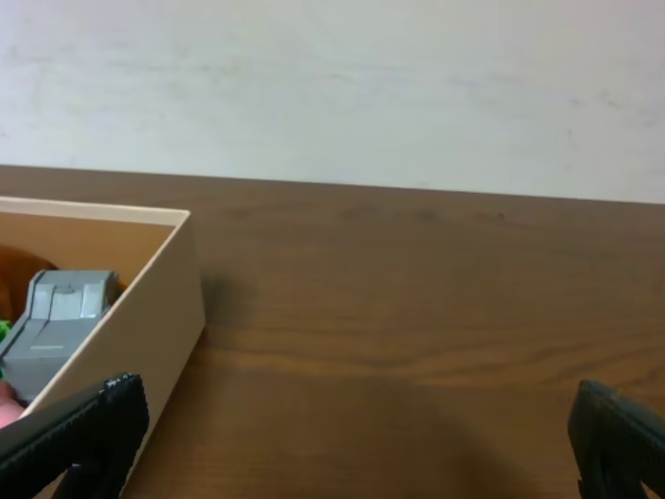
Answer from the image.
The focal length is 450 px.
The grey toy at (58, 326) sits 26.6 centimeters from the camera.
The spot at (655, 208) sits 59.9 centimeters from the camera.
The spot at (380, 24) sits 51.3 centimeters from the camera.
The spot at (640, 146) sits 56.8 centimeters from the camera.
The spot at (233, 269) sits 43.9 centimeters from the camera.
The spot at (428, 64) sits 53.2 centimeters from the camera.
